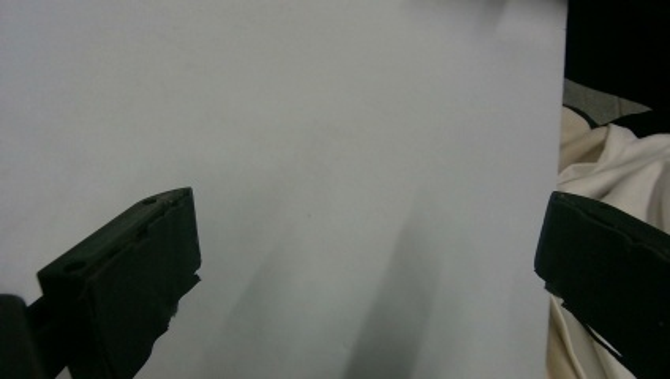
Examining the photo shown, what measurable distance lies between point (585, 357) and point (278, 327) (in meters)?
0.175

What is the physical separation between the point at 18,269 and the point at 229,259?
6.7 centimetres

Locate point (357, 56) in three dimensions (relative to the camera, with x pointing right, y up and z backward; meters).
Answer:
(0.014, 0.084, -0.215)

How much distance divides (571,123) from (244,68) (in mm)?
288

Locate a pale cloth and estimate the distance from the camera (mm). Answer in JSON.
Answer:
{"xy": [606, 169], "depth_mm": 260}

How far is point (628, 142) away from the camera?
285 millimetres

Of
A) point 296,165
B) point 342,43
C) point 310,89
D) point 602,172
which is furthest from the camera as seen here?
point 602,172

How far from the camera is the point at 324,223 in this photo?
14.7 centimetres

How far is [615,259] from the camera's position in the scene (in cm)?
6.8

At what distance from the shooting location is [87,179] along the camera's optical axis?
134mm

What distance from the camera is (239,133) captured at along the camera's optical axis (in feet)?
0.534

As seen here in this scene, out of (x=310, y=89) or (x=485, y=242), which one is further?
(x=310, y=89)

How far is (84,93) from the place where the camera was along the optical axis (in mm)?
155

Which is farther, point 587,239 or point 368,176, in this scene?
point 368,176

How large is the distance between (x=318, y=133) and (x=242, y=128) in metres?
0.037

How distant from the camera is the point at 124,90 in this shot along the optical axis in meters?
0.161

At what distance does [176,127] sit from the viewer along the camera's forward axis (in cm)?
15.7

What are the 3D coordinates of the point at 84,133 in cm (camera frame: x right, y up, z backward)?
(-10.6, 2.4, -14.4)
